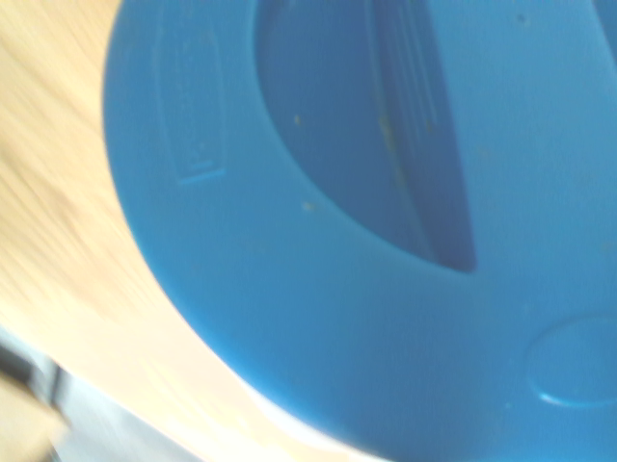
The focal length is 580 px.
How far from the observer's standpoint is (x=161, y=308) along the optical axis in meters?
0.44

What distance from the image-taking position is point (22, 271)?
0.41m

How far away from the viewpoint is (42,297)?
41.8 centimetres

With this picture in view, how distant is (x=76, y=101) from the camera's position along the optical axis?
36.6 centimetres

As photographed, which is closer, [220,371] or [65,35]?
[65,35]

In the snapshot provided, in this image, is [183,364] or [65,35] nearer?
[65,35]

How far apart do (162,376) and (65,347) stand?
0.08 meters

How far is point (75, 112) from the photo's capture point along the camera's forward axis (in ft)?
1.21

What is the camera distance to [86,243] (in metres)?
0.41

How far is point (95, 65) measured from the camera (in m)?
0.36

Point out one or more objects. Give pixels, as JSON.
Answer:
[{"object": "lid", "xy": [385, 213]}]

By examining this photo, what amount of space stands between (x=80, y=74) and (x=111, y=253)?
124 mm

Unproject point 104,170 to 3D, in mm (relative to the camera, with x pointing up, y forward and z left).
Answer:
(36, 388, 135)

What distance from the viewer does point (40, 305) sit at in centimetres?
42.0

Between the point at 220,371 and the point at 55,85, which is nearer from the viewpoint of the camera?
the point at 55,85

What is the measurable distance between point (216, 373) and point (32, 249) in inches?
6.65

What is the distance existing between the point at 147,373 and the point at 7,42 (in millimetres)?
256

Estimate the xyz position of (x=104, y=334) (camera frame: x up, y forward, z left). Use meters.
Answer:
(-0.081, 0.439, 0.153)
